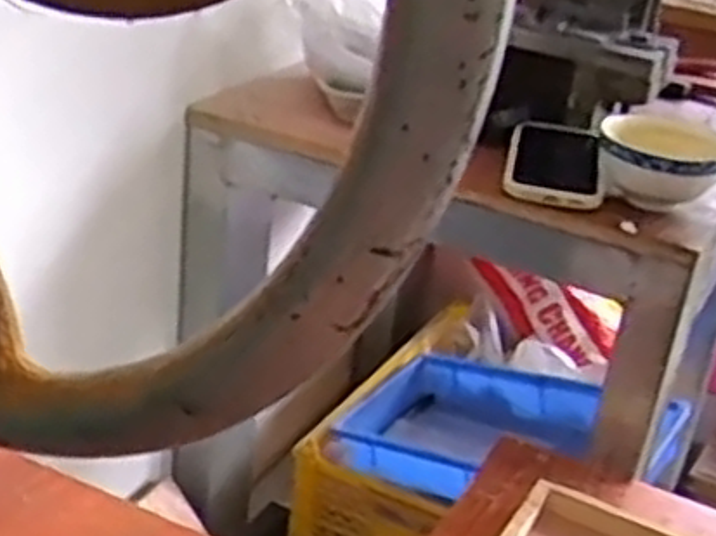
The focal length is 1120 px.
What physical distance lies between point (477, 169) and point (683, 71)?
455mm

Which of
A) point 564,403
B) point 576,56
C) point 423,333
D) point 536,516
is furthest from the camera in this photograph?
point 423,333

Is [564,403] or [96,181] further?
[564,403]

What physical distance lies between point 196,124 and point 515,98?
0.307 meters

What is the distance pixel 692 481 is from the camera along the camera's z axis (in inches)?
66.86

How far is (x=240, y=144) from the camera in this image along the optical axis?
1077 millimetres

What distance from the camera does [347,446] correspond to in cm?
129.5

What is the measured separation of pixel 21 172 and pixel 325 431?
46.0cm

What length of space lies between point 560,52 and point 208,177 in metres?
0.362

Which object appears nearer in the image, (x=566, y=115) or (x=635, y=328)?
(x=635, y=328)

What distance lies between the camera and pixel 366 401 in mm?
1469

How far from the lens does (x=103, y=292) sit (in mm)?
1223

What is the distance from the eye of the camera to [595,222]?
93.0cm

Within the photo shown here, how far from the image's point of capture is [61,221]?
1.176 meters

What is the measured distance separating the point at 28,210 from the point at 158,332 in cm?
19.7

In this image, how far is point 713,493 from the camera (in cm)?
167.5

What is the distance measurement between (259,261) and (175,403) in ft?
2.953

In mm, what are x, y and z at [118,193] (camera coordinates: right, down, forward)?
(-247, -77, 1150)

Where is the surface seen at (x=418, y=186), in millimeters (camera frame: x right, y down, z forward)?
(15, -20, 282)

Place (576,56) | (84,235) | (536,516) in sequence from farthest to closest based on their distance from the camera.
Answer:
(84,235)
(576,56)
(536,516)

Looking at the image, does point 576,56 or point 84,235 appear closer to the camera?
point 576,56

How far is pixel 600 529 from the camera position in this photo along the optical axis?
0.905 meters

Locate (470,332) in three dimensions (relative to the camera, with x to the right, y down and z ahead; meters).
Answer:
(0.157, 0.090, 1.562)
